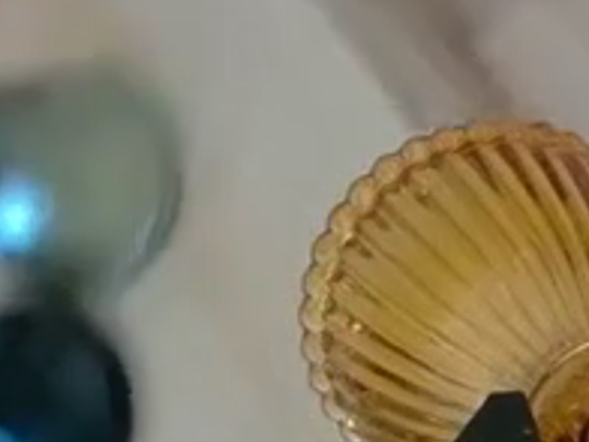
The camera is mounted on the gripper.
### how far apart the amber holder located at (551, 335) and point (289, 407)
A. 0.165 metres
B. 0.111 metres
A. 0.165 metres

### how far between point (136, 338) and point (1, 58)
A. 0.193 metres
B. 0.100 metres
B. 0.100 metres

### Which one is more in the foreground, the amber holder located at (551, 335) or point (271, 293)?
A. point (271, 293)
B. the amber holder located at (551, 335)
B. the amber holder located at (551, 335)

